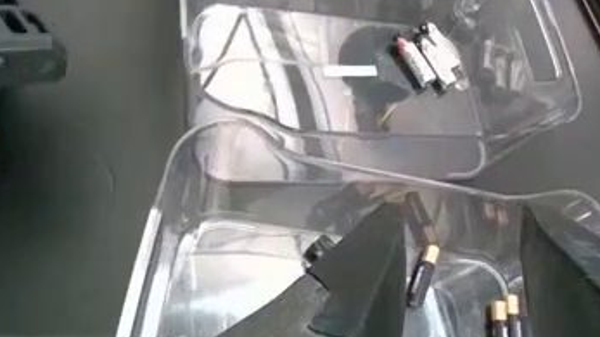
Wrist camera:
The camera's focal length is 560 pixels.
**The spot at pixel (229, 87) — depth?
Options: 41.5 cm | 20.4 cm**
41.5 cm

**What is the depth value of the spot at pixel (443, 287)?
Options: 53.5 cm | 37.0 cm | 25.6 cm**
37.0 cm

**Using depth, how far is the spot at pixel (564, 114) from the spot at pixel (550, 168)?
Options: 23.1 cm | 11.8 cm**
11.8 cm

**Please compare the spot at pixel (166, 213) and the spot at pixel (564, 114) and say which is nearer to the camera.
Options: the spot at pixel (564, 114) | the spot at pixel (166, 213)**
the spot at pixel (166, 213)

